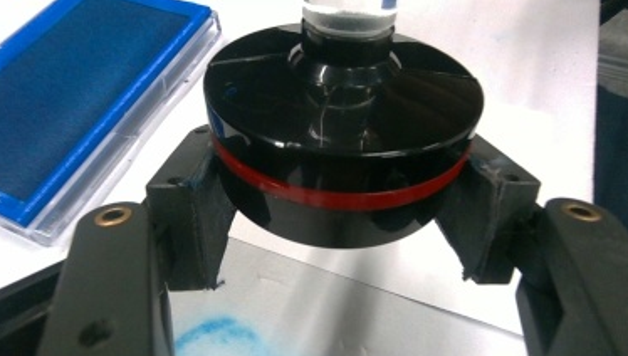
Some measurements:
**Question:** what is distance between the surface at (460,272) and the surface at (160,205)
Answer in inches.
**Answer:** 4.4 inches.

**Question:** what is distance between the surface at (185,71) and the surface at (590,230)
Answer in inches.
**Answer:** 7.0 inches.

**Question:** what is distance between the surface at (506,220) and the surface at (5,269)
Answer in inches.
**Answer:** 6.7 inches.

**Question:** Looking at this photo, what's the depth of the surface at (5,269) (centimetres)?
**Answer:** 13.7 centimetres.

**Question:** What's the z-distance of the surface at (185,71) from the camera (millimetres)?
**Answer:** 184 millimetres.

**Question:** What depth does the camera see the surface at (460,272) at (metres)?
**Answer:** 0.135 metres.

